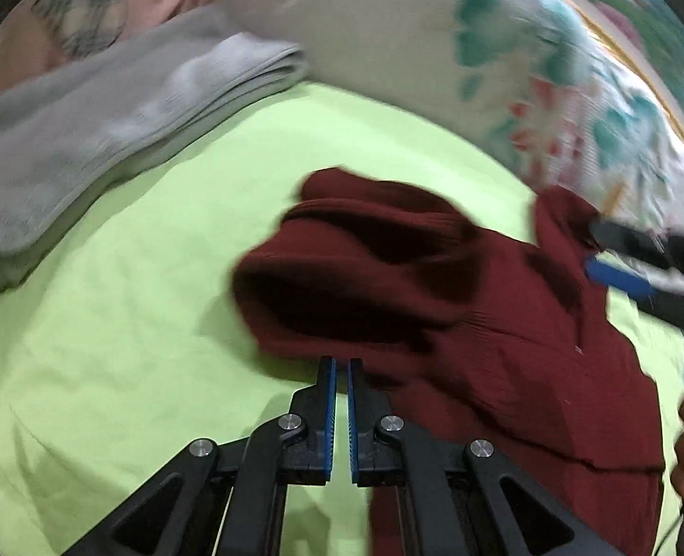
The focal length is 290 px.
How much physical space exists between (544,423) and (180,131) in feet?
1.296

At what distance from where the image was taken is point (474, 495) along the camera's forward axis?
49mm

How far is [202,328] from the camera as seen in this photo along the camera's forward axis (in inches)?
5.87

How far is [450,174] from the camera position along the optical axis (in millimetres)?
341

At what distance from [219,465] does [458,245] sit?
13.6 cm

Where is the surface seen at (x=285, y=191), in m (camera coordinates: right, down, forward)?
(-0.049, -0.075, 0.241)

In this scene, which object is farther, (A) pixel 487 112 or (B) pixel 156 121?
(A) pixel 487 112

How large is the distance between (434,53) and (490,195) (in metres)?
0.232

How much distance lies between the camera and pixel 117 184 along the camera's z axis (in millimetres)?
195

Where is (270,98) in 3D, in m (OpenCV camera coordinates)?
(-0.094, -0.241, 0.329)

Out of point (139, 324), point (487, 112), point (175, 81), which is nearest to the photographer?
point (139, 324)

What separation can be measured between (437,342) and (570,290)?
0.819 feet

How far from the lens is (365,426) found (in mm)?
74

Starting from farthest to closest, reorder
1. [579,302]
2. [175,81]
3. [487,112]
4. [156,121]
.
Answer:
[487,112] > [579,302] > [175,81] > [156,121]

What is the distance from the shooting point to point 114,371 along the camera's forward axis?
0.373 ft

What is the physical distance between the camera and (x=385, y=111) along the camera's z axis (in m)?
0.383

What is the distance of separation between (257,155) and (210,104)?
9.4 cm

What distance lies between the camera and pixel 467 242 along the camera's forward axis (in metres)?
0.139

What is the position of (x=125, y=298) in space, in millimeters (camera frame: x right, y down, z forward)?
(-132, 11, 142)

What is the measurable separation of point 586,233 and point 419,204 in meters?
0.463

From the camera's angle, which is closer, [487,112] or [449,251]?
[449,251]

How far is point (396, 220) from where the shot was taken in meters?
0.136

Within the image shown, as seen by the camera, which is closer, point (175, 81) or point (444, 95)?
point (175, 81)
